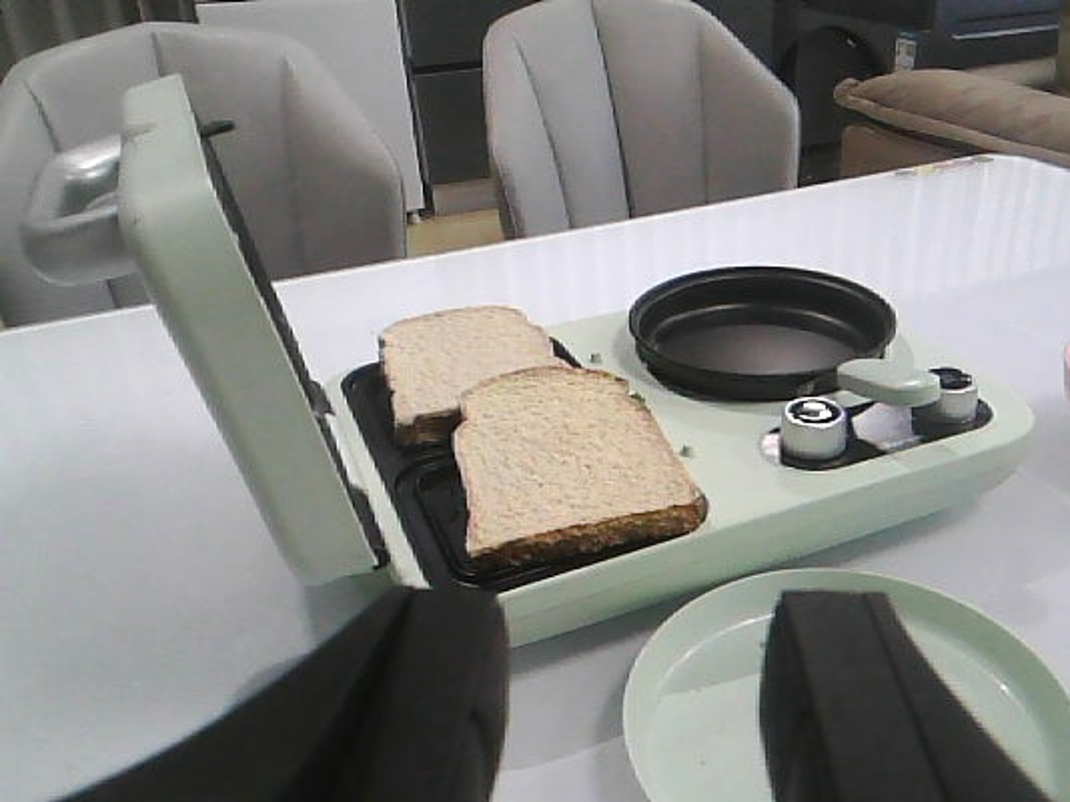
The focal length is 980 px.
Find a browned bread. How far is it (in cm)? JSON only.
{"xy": [572, 470], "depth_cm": 46.6}
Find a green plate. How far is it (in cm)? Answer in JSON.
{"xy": [692, 732], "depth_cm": 41.3}
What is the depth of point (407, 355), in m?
0.577
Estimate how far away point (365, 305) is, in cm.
84.0
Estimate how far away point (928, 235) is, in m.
0.950
